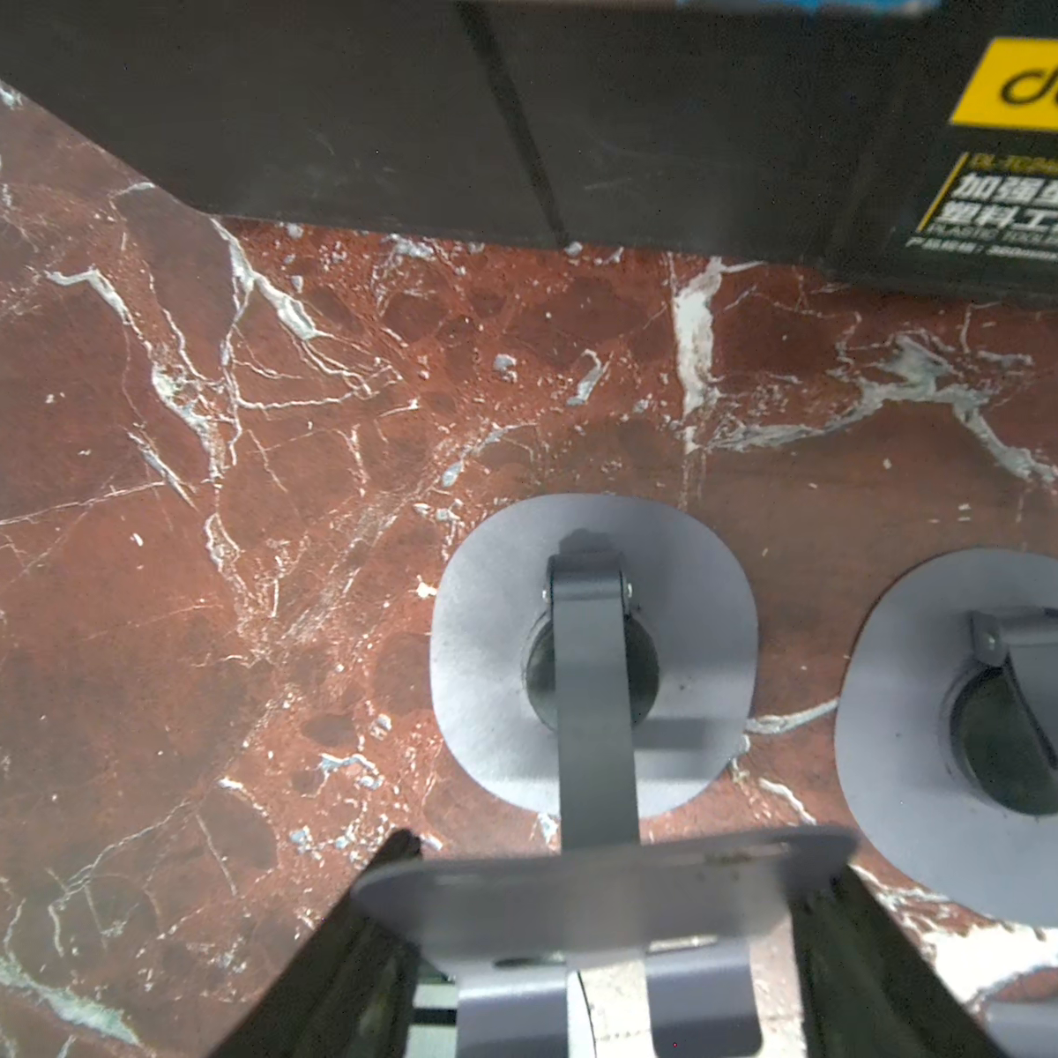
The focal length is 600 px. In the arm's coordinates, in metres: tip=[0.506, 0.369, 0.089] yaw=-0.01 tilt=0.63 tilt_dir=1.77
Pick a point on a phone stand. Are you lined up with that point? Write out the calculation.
Phone stand: pixel (594, 640)
Where the gripper would land if lowered vertically: (643, 761)
Offset right in the image ≈ -0.005 m
Offset up in the image ≈ 0.032 m
Image right, in the arm's axes = (cos(yaw), sin(yaw)) = (cos(-0.01), sin(-0.01)) = (1.000, -0.010)
Image up, in the arm's axes = (-sin(yaw), cos(yaw)) = (0.010, 1.000)
Move = offset right × image right + offset up × image up = -0.005 × (1.000, -0.010) + 0.032 × (0.010, 1.000) = (-0.005, 0.032) m
Target = tip + move = (0.506, 0.369) + (-0.005, 0.032) = (0.501, 0.401) m
Distance to move = √((-0.005)² + 0.032²) = 0.032 m
Lined up (within 0.02 m)? 0.032 ≥ 0.02, so no
